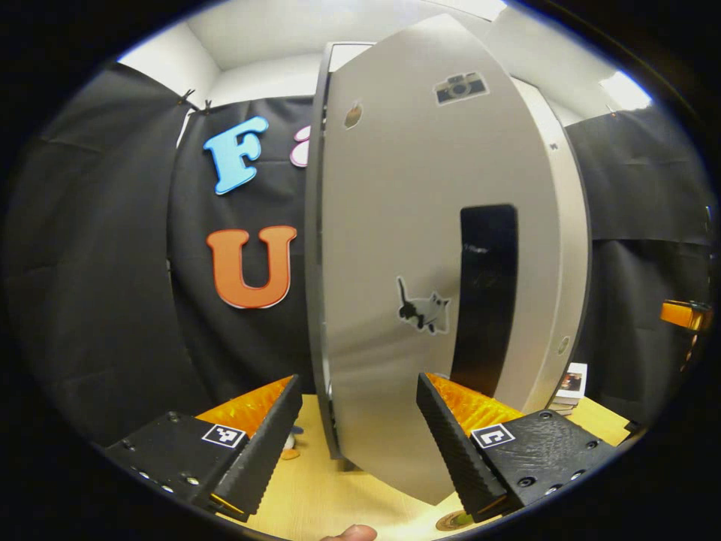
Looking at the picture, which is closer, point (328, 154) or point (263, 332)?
point (328, 154)

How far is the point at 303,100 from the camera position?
0.711 meters

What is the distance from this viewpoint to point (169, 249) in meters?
0.640

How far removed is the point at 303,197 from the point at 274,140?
28.5cm

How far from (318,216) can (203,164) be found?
29.21 inches

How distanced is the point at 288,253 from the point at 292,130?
528 mm

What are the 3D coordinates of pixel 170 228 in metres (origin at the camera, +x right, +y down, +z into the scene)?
(-0.667, -0.173, 0.636)

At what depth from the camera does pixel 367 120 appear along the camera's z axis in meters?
0.206

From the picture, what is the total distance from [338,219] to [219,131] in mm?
847

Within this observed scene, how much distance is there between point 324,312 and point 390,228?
0.150 m

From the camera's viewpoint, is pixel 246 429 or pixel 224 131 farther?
pixel 224 131

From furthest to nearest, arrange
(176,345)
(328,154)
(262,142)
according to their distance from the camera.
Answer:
(262,142) > (176,345) > (328,154)

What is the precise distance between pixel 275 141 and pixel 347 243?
0.743m

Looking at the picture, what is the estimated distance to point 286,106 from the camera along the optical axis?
701 mm

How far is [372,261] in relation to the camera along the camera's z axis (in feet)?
0.732

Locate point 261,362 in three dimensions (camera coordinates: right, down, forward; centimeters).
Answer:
(-37.3, 38.9, 78.6)

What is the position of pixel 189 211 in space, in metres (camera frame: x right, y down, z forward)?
(-0.595, -0.236, 0.657)

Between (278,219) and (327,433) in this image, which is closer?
(327,433)

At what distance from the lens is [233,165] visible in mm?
688

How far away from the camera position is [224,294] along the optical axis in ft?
2.381

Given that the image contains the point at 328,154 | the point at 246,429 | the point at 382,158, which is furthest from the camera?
the point at 328,154

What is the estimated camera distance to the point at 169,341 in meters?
0.572

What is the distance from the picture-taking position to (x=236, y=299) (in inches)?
29.09
